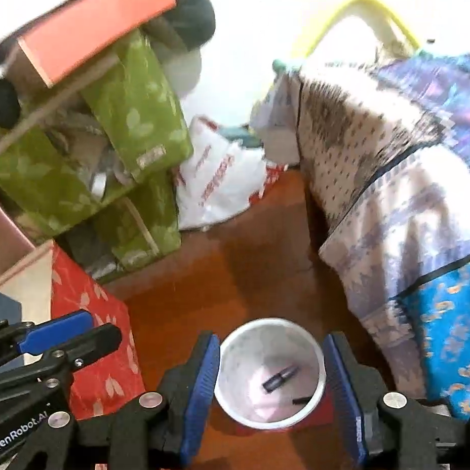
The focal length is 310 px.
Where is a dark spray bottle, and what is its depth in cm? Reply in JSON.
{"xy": [280, 378], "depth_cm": 61.3}
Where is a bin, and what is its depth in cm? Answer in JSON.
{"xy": [273, 323], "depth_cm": 51.6}
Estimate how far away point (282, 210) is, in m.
0.907
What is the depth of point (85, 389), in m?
0.452
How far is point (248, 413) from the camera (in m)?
0.572
